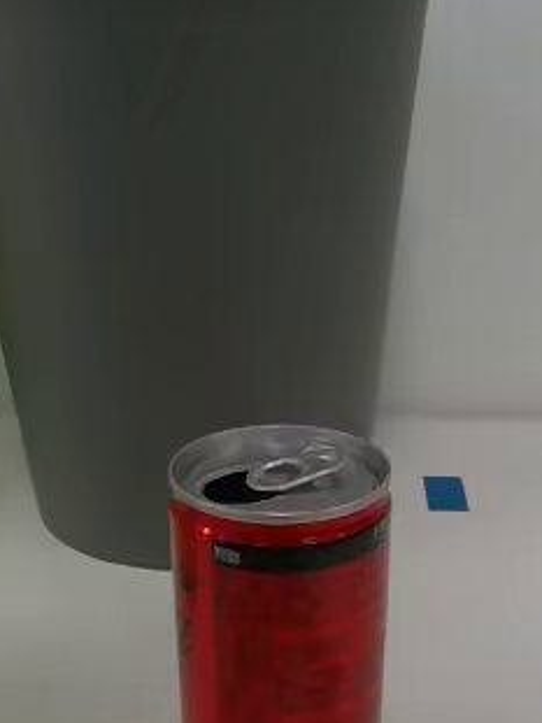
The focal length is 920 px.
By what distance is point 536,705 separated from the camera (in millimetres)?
289

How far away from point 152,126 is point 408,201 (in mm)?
235

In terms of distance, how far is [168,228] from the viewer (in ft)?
1.039

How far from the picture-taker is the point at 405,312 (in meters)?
0.527

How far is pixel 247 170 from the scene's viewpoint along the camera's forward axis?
0.313 meters

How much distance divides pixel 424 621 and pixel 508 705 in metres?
0.053

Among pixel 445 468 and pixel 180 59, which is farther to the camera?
pixel 445 468

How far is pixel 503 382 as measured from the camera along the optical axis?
53.8 centimetres

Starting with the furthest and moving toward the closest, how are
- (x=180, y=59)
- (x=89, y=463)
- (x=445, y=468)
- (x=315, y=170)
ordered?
(x=445, y=468), (x=89, y=463), (x=315, y=170), (x=180, y=59)

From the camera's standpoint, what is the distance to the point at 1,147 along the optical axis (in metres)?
0.323

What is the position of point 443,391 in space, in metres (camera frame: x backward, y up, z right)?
(-0.541, -0.018, 0.101)

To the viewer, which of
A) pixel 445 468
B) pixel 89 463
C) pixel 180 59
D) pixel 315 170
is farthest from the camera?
pixel 445 468

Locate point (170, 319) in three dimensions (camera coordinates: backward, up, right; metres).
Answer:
(-0.330, 0.015, -0.036)

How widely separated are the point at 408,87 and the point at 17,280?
0.164 metres

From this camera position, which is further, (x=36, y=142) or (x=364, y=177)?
(x=364, y=177)

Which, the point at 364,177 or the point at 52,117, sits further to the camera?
the point at 364,177

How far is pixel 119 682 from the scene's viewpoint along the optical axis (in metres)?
0.300

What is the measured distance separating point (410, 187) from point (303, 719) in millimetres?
354

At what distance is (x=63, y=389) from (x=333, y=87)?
0.490 feet

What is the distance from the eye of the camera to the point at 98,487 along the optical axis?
0.364 meters

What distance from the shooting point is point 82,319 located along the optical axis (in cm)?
33.6

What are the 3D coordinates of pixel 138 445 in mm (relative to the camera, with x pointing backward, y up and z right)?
(-351, -33, -51)

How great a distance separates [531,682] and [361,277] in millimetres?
160
